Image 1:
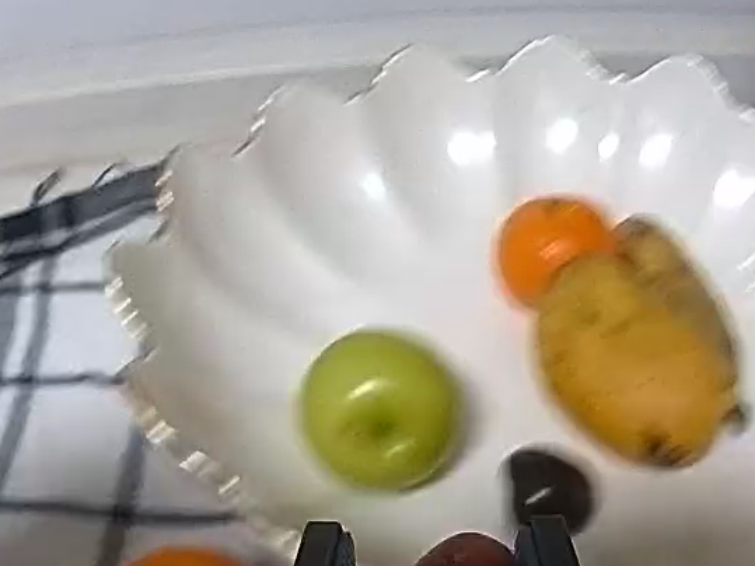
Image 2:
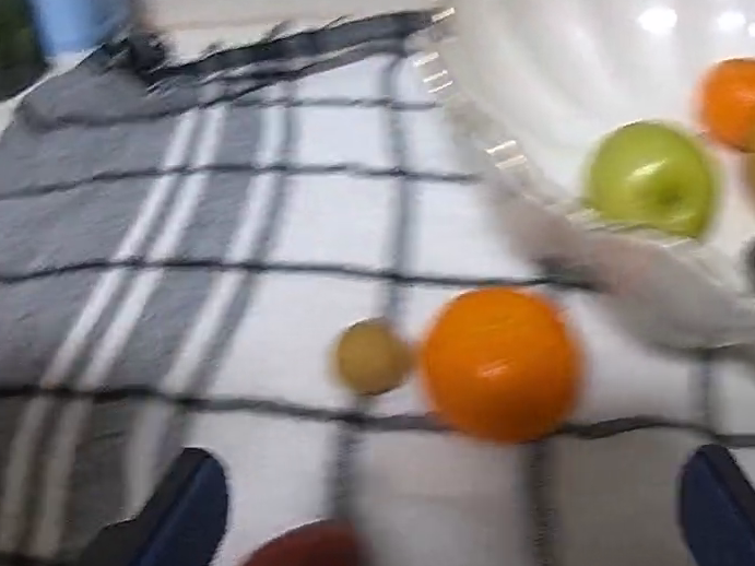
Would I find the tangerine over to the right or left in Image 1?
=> Right
